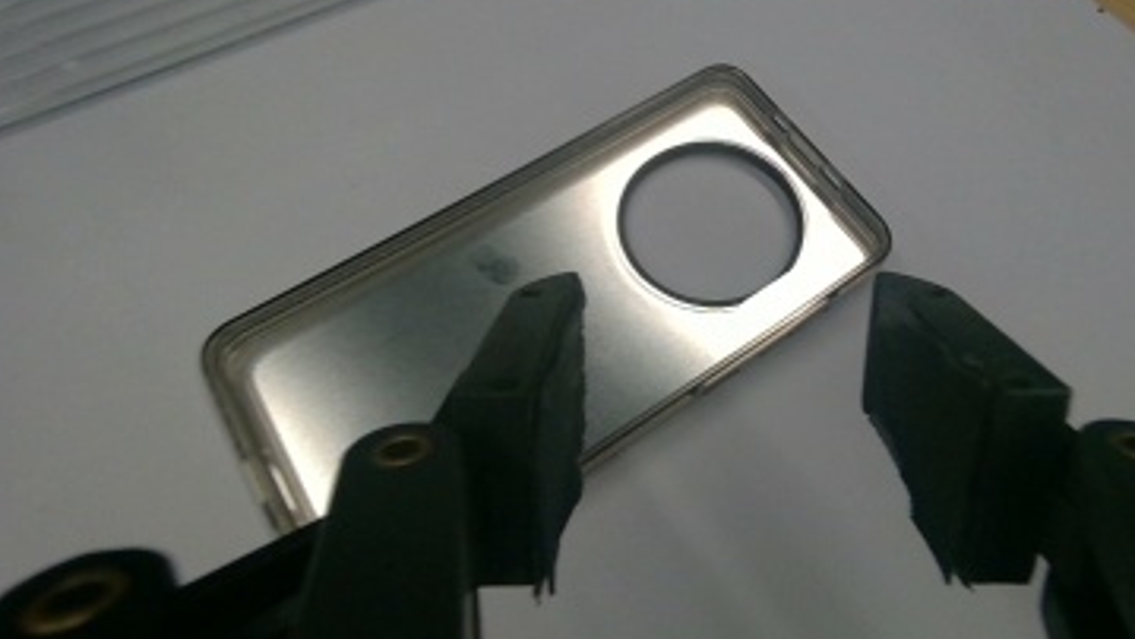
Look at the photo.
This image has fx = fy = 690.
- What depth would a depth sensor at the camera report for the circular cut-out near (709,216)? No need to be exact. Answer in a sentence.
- The circular cut-out near (709,216) lies at roughly 8 inches from the camera.
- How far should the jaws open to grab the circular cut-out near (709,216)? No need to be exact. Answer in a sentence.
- The circular cut-out near (709,216) measures 2 inches across.
